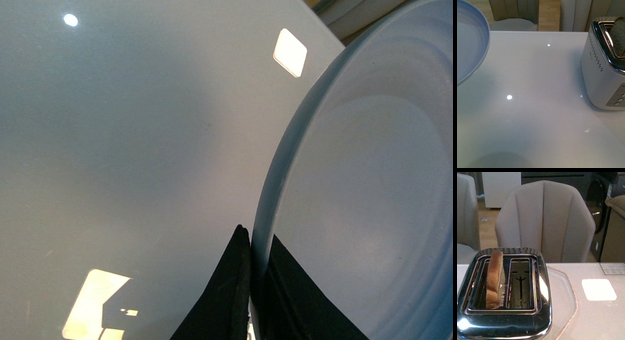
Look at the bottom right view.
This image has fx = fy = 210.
Which object, point (512, 195) or the bread at (494, 277), has more distance to the camera?
Point (512, 195) lies farther out.

Which object, point (462, 339) or point (601, 312), has more distance to the camera?
Point (601, 312) lies farther out.

Which object, point (520, 205) or point (477, 314), has more distance to the camera?
Point (520, 205) lies farther out.

Find the distance between point (505, 213) and the camera.
The depth is 106.2 cm.

